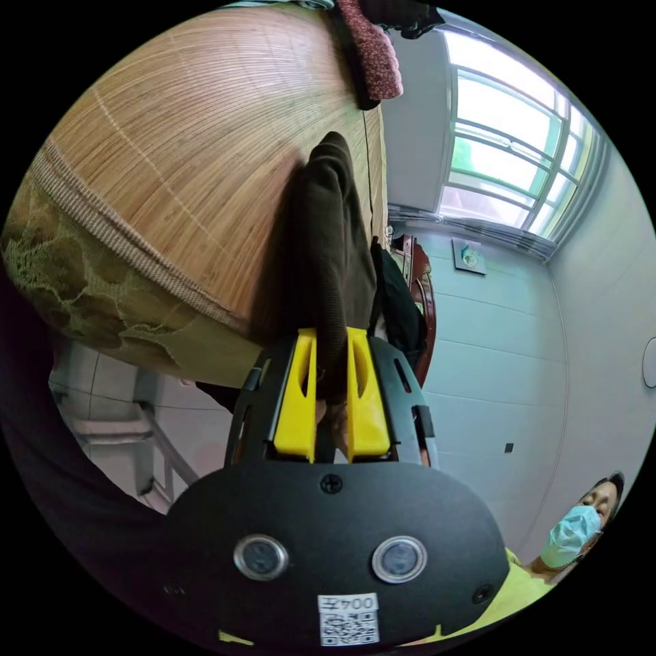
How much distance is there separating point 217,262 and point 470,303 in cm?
235.8

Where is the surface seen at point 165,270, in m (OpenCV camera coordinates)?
(-0.089, -0.034, 0.078)

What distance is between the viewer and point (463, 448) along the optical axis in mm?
1370

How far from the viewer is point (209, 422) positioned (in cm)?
70.3

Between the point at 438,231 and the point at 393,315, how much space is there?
6.902 feet

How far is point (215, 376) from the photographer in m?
0.190

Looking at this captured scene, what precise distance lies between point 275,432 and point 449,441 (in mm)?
2021

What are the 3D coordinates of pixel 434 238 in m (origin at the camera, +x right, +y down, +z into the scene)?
(1.386, -1.256, 2.134)

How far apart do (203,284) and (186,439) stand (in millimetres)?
823

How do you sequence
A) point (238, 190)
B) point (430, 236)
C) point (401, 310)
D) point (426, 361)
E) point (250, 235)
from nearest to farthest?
point (238, 190)
point (250, 235)
point (401, 310)
point (426, 361)
point (430, 236)

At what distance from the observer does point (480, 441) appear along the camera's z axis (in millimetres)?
1346

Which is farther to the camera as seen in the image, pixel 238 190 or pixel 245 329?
pixel 245 329

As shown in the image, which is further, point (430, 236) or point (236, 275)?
point (430, 236)

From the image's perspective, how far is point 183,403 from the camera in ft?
1.891

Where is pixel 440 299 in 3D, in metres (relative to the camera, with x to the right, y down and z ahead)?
(1.210, -0.373, 1.886)

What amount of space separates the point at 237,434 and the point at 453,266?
2577mm

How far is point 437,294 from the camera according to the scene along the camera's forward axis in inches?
75.26

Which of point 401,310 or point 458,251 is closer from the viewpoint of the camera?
point 401,310

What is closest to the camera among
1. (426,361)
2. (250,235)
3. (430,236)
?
(250,235)

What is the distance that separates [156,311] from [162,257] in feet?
0.109

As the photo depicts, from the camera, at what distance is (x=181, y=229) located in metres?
0.080

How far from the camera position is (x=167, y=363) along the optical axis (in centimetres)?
13.0

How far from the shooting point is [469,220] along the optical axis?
5.908 ft
